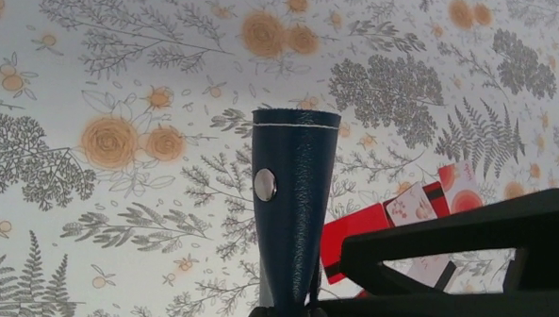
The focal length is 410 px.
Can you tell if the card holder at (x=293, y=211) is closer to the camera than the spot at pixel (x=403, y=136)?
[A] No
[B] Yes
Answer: [B]
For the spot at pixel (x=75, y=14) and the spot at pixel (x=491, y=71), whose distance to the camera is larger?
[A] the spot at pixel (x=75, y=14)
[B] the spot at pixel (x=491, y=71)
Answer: [B]
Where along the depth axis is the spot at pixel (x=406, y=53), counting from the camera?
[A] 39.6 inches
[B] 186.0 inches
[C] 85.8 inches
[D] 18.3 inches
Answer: [D]
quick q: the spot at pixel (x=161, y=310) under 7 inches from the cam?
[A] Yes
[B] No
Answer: [B]
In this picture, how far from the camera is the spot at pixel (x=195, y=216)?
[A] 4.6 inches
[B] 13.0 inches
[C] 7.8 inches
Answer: [B]
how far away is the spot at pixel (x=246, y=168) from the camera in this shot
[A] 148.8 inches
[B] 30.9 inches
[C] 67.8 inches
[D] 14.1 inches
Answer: [D]
